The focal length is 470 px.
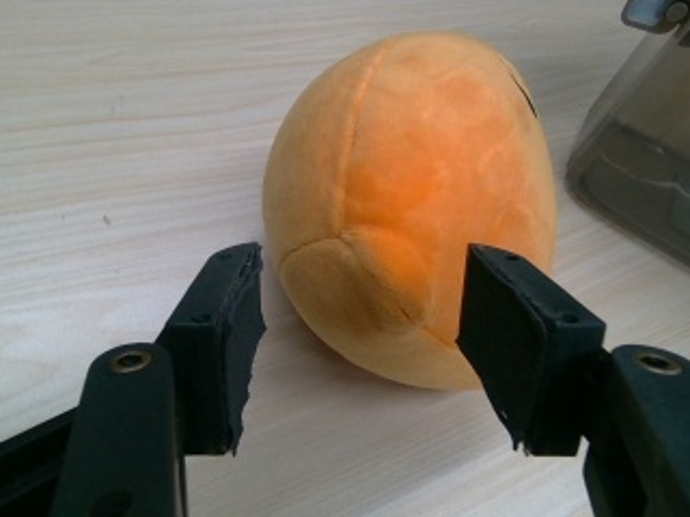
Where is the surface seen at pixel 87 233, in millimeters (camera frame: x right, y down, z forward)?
(-120, -12, 212)

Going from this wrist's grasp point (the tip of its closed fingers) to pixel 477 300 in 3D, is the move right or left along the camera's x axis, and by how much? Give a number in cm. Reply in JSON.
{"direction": "right", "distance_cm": 2.3}

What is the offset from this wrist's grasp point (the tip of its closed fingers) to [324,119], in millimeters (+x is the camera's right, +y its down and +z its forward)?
(-11, -50, 27)

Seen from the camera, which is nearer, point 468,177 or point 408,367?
point 468,177

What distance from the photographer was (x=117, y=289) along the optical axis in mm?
202

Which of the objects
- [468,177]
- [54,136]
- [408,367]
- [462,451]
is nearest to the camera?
[468,177]

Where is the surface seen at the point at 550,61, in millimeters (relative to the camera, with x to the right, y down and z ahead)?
(176, -170, 409)

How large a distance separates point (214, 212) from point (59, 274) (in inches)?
3.00

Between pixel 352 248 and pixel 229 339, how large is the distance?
6.0 cm

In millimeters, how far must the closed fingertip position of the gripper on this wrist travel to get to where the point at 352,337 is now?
37

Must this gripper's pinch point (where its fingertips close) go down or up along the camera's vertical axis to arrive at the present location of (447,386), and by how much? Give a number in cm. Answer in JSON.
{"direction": "down", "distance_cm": 4.1}

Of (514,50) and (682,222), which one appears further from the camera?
(514,50)

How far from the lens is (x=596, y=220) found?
1.017 ft

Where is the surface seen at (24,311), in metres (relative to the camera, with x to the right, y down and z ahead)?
(-0.132, 0.022, 0.186)

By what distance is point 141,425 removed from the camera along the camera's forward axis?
0.181 feet

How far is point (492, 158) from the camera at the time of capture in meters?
0.14

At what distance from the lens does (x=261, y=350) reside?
0.670 ft

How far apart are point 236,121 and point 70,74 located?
0.10 metres

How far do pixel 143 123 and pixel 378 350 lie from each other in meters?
0.19

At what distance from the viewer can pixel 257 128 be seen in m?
0.28

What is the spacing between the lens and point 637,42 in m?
0.47

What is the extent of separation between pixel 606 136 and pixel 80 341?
304mm

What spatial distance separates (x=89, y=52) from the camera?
0.28 m

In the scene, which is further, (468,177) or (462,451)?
(462,451)

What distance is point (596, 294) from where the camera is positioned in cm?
27.5

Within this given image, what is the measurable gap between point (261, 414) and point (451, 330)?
0.09m

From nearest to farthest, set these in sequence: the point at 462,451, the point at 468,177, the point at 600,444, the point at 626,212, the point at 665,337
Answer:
1. the point at 600,444
2. the point at 468,177
3. the point at 462,451
4. the point at 665,337
5. the point at 626,212
